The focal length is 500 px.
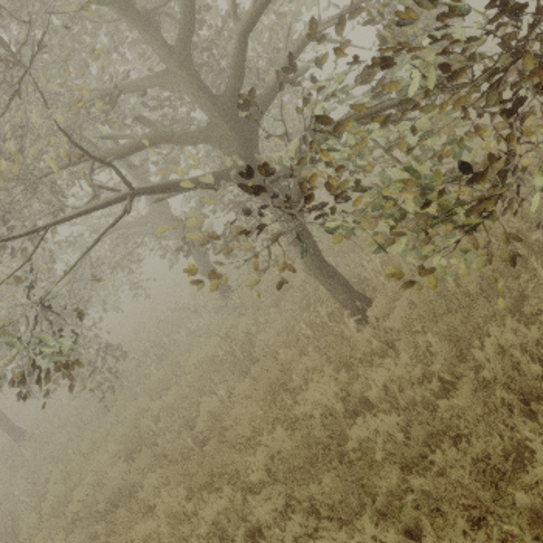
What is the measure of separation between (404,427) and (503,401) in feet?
3.65

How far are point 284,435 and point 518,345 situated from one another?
2756 mm

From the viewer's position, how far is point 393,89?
10.8ft

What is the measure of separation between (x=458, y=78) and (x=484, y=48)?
14608mm

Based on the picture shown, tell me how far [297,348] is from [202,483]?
7.27 ft

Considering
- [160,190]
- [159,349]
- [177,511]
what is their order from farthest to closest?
[159,349] → [177,511] → [160,190]

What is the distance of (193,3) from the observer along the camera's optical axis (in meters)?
5.77

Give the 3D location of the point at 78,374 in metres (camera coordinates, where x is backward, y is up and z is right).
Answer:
(-11.64, -2.26, -4.32)

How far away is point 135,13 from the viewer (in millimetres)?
5779

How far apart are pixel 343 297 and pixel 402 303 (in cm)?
126

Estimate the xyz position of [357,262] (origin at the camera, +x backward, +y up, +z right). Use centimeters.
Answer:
(-779, 16, 137)

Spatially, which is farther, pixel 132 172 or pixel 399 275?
pixel 132 172

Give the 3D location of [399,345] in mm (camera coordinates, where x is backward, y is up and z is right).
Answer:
(-5646, -808, 1456)

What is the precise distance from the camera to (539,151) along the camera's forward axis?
10.6 ft

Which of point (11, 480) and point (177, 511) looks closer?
point (177, 511)

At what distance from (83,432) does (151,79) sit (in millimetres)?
9136

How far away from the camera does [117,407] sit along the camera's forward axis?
1252cm

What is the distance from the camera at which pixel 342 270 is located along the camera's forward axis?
911cm

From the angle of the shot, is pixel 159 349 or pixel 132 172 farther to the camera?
pixel 159 349

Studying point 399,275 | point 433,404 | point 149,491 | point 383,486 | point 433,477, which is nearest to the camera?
point 399,275

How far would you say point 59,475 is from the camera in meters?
11.1

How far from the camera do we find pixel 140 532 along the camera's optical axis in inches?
262

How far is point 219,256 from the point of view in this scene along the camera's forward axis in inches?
778
